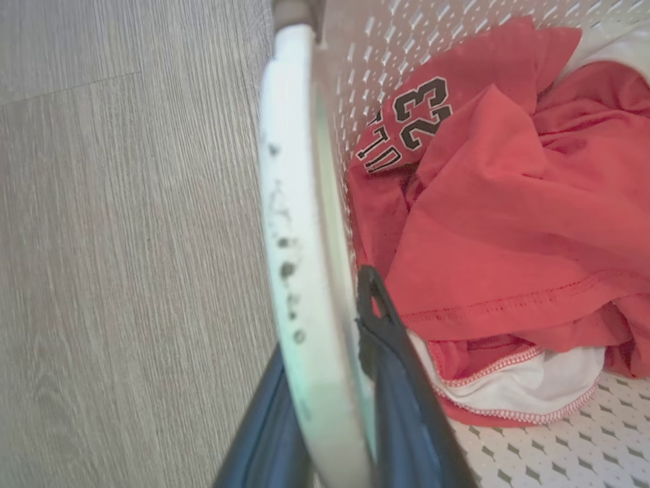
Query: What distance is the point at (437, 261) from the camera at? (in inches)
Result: I'd say 5.8 in.
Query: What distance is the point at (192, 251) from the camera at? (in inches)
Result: I'd say 10.1 in.
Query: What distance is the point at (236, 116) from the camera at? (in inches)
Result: I'd say 10.2 in.
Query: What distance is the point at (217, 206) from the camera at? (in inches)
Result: I'd say 10.1 in.
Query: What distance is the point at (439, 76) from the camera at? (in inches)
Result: I'd say 6.3 in.
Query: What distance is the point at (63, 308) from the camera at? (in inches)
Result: I'd say 10.4 in.
